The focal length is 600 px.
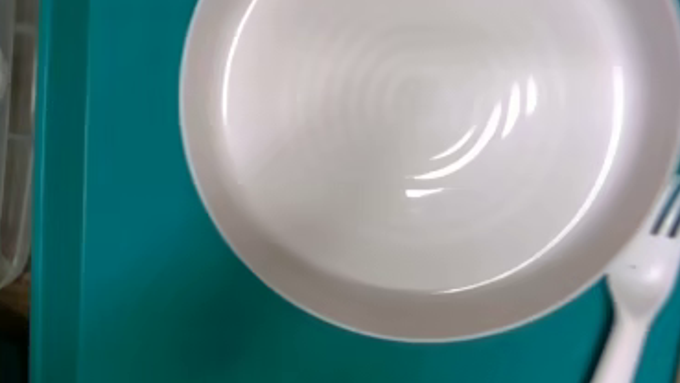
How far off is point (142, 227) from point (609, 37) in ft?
0.67

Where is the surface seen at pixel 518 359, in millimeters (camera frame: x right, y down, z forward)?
(72, 68, 244)

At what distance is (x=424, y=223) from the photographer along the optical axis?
9.55 inches

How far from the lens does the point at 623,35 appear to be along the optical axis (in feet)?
0.78

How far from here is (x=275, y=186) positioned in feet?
0.80

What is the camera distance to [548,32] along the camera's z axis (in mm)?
243

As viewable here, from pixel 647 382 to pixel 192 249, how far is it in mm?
192

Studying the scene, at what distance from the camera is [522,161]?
242 millimetres

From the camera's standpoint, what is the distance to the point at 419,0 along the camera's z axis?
0.24 metres

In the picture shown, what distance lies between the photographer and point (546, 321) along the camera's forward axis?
24.4 centimetres

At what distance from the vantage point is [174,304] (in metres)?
0.25

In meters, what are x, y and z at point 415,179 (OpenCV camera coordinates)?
(0.030, -0.005, 0.244)

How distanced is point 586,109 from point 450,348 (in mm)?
109

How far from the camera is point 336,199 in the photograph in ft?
0.80

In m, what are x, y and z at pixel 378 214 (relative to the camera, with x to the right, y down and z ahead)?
(0.015, 0.010, 0.243)

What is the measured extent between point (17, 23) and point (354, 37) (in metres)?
0.14

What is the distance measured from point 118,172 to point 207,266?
0.06 m

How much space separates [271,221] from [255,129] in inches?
1.51

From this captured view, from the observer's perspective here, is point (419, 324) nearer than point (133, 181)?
Yes

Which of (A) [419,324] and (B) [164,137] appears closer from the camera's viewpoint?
(A) [419,324]
